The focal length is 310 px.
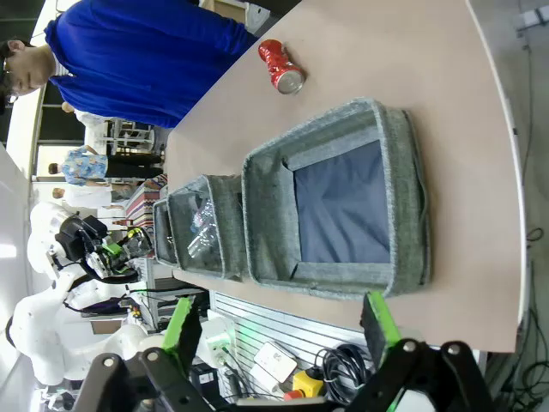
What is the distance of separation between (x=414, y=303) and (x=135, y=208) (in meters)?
2.519

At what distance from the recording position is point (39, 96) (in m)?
3.880

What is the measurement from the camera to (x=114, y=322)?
2.723 m

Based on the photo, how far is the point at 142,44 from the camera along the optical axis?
2.399 feet

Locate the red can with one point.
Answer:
(282,65)

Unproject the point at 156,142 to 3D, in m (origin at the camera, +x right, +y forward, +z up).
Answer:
(-1.781, 4.333, 1.037)

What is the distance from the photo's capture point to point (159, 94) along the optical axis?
0.897 metres

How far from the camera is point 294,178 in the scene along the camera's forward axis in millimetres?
529

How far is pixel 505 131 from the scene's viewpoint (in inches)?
9.67

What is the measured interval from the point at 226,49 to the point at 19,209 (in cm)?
471.7

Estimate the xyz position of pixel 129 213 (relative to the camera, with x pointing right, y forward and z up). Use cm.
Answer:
(-137.4, 268.7, -1.4)

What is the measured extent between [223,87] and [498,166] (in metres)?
0.705

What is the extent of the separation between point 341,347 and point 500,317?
398 millimetres

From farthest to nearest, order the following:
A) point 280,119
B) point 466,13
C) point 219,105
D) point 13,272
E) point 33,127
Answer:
point 33,127, point 13,272, point 219,105, point 280,119, point 466,13

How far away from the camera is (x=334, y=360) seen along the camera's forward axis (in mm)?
621

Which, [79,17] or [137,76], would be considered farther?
[137,76]

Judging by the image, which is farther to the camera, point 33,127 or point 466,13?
point 33,127

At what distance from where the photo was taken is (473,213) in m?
0.283
